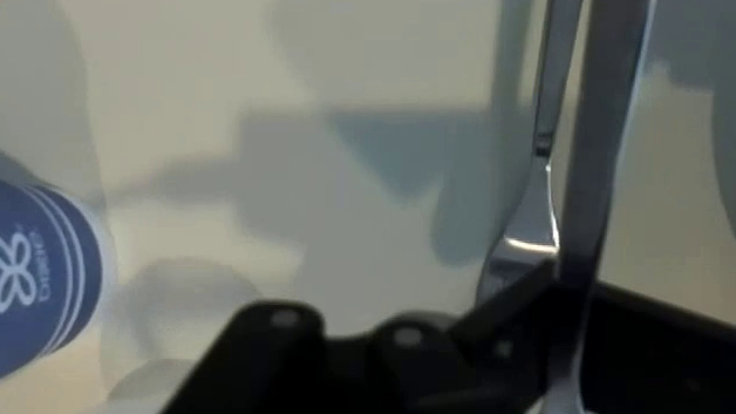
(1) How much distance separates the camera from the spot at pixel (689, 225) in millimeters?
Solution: 271 millimeters.
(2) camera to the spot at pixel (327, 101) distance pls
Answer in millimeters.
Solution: 302 millimeters.
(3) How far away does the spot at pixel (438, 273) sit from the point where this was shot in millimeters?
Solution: 292 millimeters.
